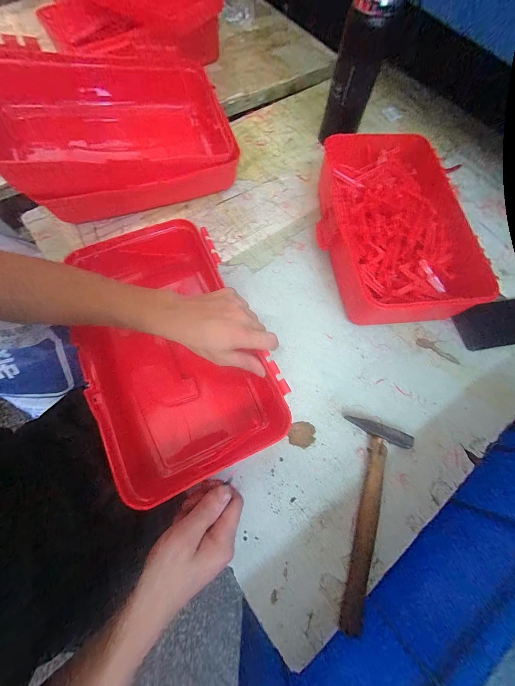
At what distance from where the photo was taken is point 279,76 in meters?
0.614

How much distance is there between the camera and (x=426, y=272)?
40.3cm

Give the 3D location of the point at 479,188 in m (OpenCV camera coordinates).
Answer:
(0.476, -0.331, 0.530)

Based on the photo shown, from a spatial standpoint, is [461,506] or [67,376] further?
[67,376]

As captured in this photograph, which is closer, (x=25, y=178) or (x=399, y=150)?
(x=25, y=178)

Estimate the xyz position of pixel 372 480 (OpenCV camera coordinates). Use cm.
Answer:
(15.2, 18.1, 32.6)

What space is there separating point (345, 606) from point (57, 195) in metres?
0.678

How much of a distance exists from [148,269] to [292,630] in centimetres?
51.8

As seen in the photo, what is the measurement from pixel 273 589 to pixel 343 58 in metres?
0.823

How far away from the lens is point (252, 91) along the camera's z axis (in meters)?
0.594

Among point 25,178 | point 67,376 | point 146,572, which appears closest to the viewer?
point 146,572

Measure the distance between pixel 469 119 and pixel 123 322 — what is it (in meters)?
0.897

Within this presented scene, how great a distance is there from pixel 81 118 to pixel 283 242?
426 millimetres

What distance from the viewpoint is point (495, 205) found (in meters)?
0.514

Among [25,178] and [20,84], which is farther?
[20,84]

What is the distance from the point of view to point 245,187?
0.512 metres

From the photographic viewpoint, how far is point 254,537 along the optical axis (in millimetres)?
309

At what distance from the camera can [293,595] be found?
288 millimetres

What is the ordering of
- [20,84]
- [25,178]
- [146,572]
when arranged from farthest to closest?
[20,84]
[25,178]
[146,572]

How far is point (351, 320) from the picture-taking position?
16.37 inches

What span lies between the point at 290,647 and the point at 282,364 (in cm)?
32.4

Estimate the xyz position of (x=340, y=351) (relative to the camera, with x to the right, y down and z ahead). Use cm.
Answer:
(13.3, 1.4, 39.8)

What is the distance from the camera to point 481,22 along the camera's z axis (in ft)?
2.316
